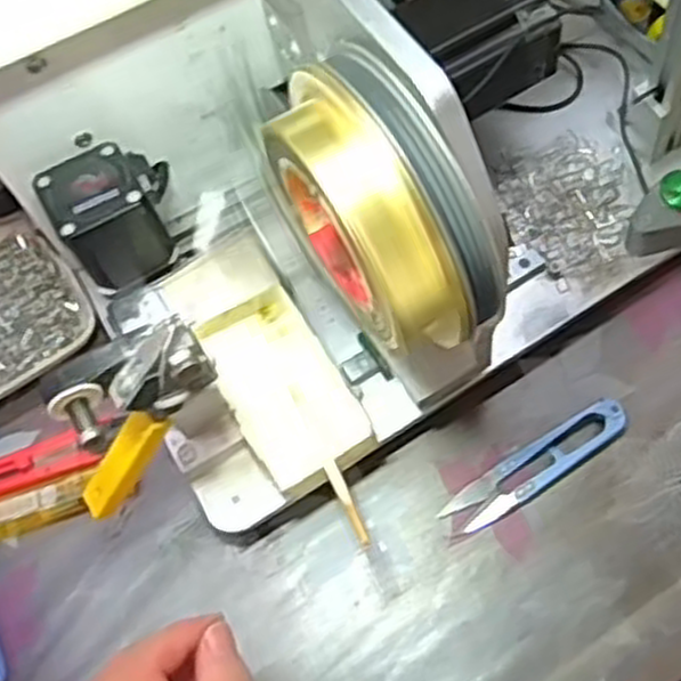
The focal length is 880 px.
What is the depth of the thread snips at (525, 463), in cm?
43.7
